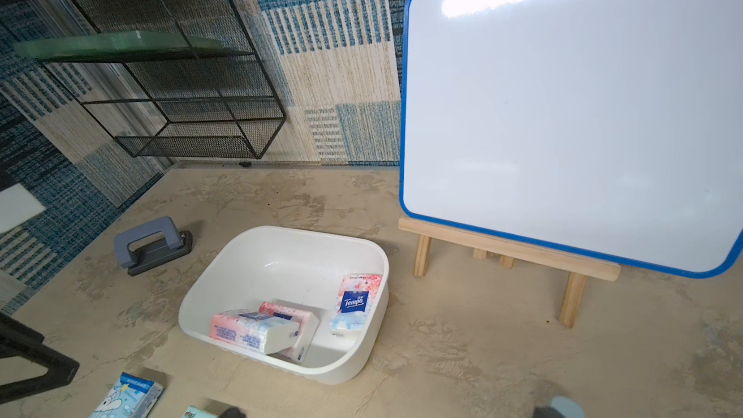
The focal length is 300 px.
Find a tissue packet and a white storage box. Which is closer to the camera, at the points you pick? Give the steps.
Tissue packet: at (359, 286), depth ~ 38.3 cm
White storage box: at (282, 265), depth ~ 46.8 cm
Depths: 38.3 < 46.8
Closer to the camera: tissue packet
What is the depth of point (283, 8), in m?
0.478
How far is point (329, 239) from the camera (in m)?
0.402
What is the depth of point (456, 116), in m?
0.300
